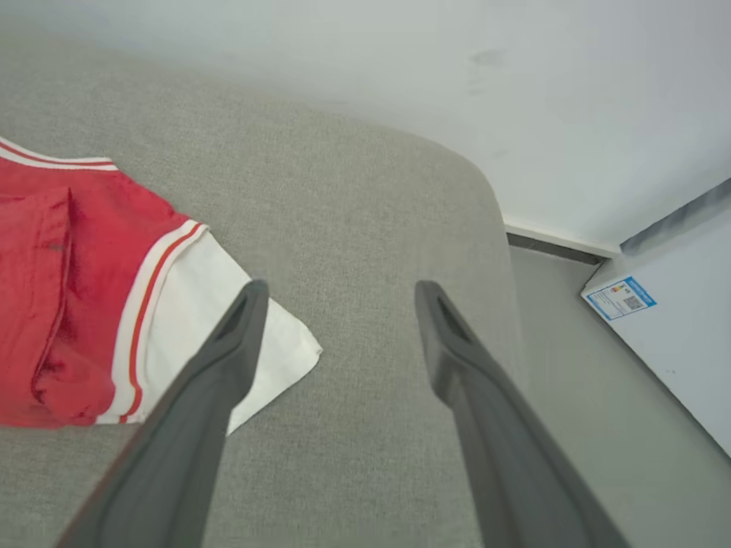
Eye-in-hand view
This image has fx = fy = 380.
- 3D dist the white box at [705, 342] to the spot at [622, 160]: 38 centimetres
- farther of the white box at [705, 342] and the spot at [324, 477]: The white box at [705, 342]
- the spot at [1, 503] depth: 17 centimetres
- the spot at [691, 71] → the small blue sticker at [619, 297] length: 43 centimetres
